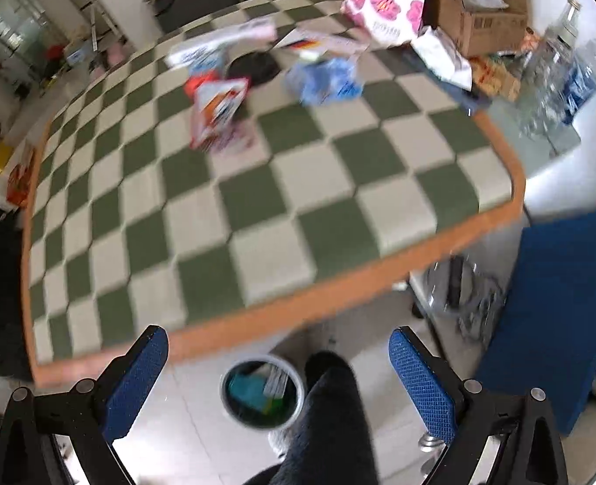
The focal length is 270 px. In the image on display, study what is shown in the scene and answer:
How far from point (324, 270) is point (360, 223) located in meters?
0.064

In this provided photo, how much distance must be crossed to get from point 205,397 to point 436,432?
3.582 feet

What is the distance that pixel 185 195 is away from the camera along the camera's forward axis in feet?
1.040

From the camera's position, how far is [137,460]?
2.689ft

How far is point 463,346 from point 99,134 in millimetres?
882

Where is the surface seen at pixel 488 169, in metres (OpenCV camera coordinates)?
(0.257, -0.100, 0.286)

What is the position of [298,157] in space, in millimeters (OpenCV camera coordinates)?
(2, -102, 313)

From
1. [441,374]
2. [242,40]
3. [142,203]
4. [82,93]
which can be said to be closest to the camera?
[441,374]

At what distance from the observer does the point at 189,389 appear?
92.0 centimetres

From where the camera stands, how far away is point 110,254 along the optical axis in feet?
1.012

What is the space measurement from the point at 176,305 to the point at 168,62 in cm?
48.4

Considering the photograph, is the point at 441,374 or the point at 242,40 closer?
the point at 441,374

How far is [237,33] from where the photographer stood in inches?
14.45

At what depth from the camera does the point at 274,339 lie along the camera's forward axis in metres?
0.952

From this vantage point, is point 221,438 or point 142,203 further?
point 221,438

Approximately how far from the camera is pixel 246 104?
13.71 inches

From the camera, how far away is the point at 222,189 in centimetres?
31.2

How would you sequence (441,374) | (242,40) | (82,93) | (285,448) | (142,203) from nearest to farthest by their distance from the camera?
(441,374)
(142,203)
(242,40)
(82,93)
(285,448)

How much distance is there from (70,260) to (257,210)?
0.324m

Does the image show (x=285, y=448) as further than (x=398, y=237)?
Yes

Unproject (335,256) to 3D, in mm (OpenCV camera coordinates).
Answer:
(38, 15, 277)

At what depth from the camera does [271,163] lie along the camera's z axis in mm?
315

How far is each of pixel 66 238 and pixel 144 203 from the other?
0.186 m
